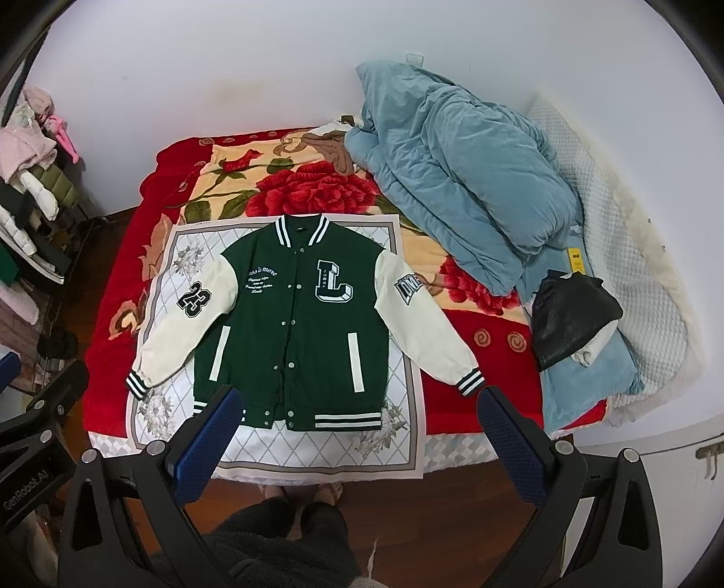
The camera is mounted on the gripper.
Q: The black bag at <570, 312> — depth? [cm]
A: 68.2 cm
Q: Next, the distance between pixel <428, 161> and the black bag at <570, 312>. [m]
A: 0.660 m
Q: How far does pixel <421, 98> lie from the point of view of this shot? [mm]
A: 782 mm
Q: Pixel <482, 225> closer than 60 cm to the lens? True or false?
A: False
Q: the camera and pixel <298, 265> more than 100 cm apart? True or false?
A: False
